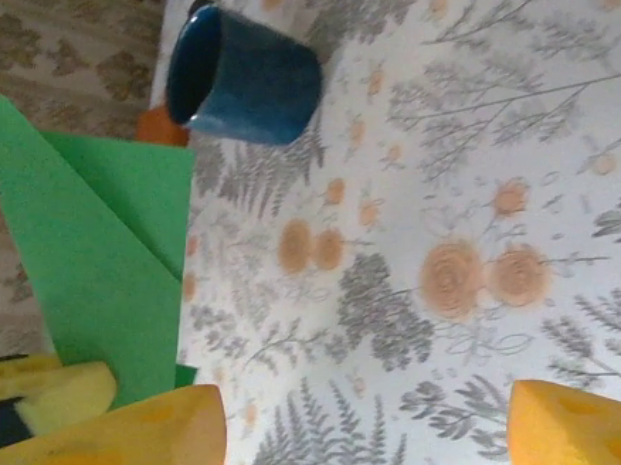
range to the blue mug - 36 cm
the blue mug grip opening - 11 cm
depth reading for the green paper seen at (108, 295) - 22 cm
